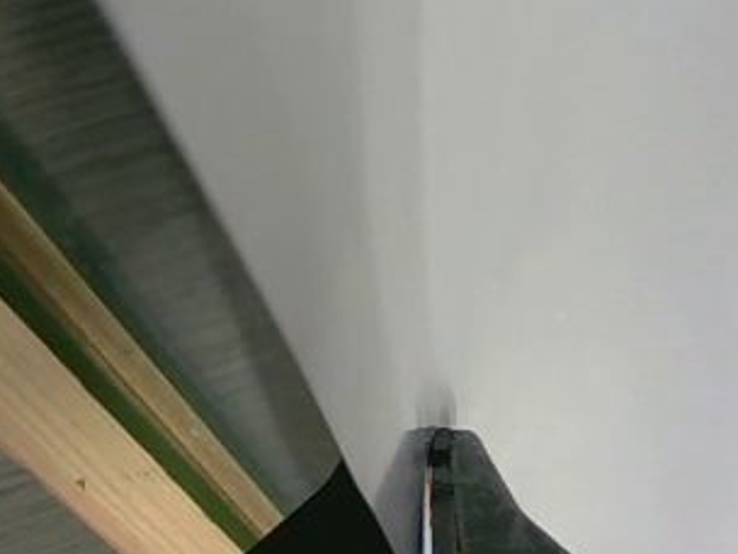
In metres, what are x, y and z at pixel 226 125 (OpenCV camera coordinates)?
(-0.019, -0.021, 0.146)

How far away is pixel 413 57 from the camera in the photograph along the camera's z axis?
147 mm

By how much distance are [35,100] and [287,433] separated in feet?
0.256

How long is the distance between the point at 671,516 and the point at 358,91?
150 mm

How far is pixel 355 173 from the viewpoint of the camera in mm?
158

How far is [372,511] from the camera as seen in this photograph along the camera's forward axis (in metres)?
0.104

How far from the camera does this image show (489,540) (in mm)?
95

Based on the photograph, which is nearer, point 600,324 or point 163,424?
point 163,424

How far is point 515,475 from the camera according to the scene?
0.715 feet

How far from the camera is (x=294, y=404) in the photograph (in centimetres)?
18.5

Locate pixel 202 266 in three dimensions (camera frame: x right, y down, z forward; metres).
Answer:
(-0.025, -0.002, 0.160)

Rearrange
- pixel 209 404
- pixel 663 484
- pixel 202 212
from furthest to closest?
pixel 663 484, pixel 209 404, pixel 202 212

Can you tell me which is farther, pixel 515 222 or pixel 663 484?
pixel 663 484

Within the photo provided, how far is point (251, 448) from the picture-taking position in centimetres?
18.8

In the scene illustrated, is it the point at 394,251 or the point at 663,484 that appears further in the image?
the point at 663,484

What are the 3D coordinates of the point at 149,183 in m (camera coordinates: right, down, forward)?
(-0.030, -0.013, 0.148)

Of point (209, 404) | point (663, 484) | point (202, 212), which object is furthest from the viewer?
point (663, 484)

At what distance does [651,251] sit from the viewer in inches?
7.34

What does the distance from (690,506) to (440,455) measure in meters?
0.143

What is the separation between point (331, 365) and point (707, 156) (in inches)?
2.90

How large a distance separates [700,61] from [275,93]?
0.220 feet

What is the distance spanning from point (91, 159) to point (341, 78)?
3.5 centimetres

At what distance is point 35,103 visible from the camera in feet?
0.445
